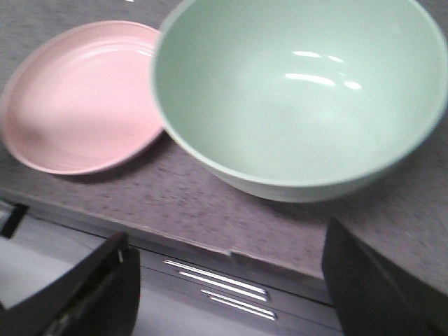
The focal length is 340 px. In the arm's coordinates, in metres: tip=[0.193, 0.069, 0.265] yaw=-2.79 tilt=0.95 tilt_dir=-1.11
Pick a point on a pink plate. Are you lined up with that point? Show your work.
Pink plate: pixel (80, 113)
Where the gripper would land if lowered vertically: (267, 324)
Error right in the image ≈ -0.182 m
Error up in the image ≈ 0.212 m
Image right, in the arm's axes = (cos(yaw), sin(yaw)) = (cos(-2.79), sin(-2.79)) = (-0.939, -0.344)
Image up, in the arm's axes = (-sin(yaw), cos(yaw)) = (0.344, -0.939)
Move = error right · image right + error up · image up = -0.182 · (-0.939, -0.344) + 0.212 · (0.344, -0.939) = (0.244, -0.136) m
Target = tip + move = (0.193, 0.069) + (0.244, -0.136) = (0.437, -0.067) m
Distance to move = √(0.244² + (-0.136)²) = 0.279 m
Lined up (within 0.02 m)? 0.279 ≥ 0.02, so no
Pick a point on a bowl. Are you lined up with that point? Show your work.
Bowl: pixel (297, 98)
Where the gripper would land if lowered vertically: (267, 324)
Error right in the image ≈ 0.047 m
Error up in the image ≈ 0.189 m
Image right, in the arm's axes = (cos(yaw), sin(yaw)) = (cos(-2.79), sin(-2.79)) = (-0.939, -0.344)
Image up, in the arm's axes = (-sin(yaw), cos(yaw)) = (0.344, -0.939)
Move = error right · image right + error up · image up = 0.047 · (-0.939, -0.344) + 0.189 · (0.344, -0.939) = (0.021, -0.194) m
Target = tip + move = (0.193, 0.069) + (0.021, -0.194) = (0.214, -0.125) m
Distance to move = √(0.021² + (-0.194)²) = 0.195 m
Lined up (within 0.02 m)? 0.195 ≥ 0.02, so no
